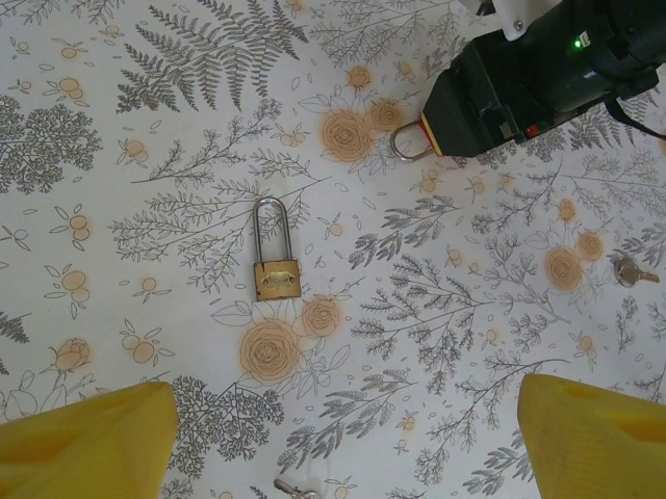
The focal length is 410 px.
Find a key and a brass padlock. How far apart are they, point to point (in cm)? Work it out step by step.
Key: at (628, 272), depth ~ 36.8 cm
Brass padlock: at (276, 278), depth ~ 27.0 cm
Difference across the image ~ 30.8 cm
Depth difference = 36.8 - 27.0 = 9.8 cm
Total distance = sqrt(difference across the image**2 + depth difference**2) = sqrt(30.8**2 + 9.8**2) = 32.3 cm
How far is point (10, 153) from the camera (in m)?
0.25
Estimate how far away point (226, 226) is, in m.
0.28
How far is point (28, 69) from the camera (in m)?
0.27
